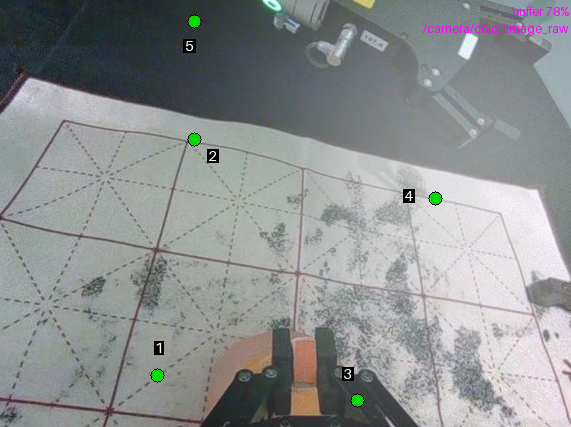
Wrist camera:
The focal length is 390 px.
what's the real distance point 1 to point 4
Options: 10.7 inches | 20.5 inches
10.7 inches

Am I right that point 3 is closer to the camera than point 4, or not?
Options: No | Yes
Yes

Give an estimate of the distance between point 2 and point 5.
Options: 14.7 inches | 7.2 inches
7.2 inches

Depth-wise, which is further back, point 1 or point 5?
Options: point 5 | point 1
point 5

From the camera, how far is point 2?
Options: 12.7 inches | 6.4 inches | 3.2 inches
12.7 inches

